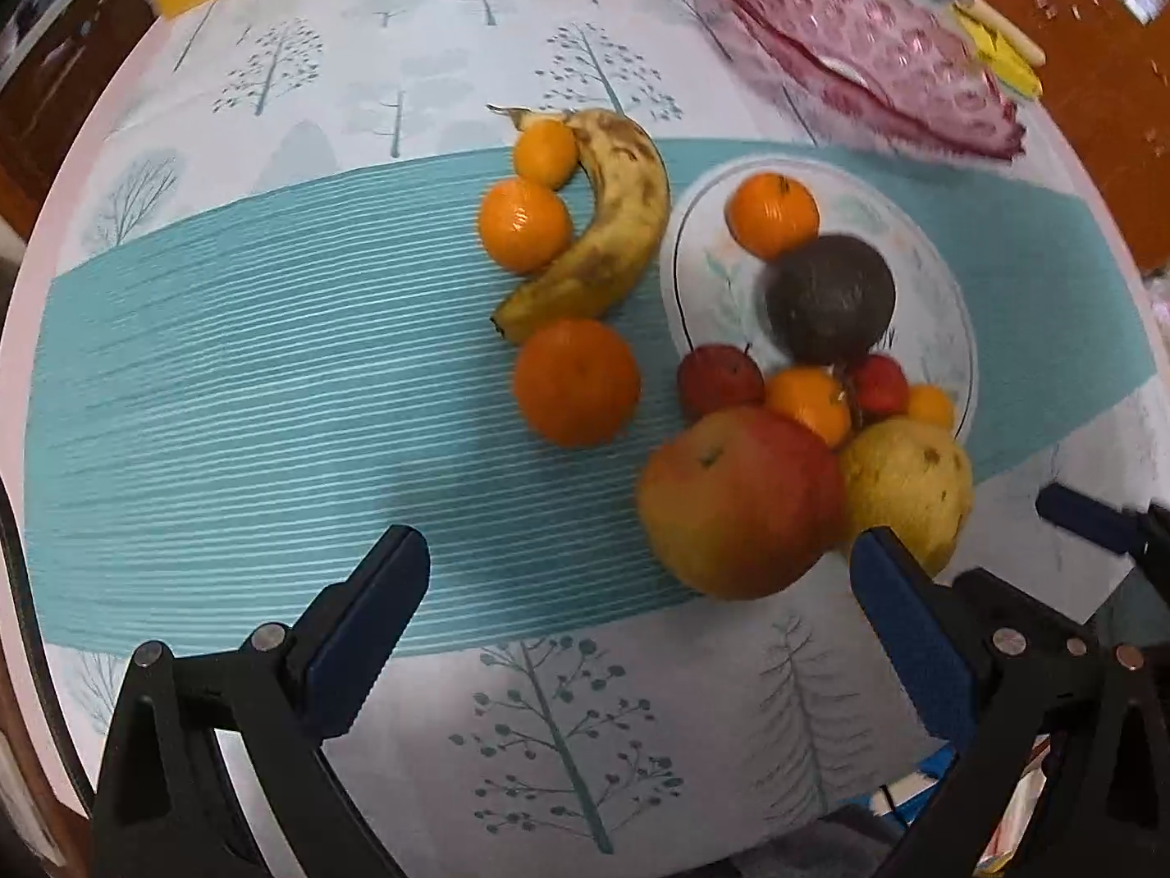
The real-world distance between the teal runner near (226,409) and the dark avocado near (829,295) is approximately twenty-seven centimetres.
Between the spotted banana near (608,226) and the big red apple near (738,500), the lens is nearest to the big red apple.
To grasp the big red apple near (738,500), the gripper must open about seven centimetres.
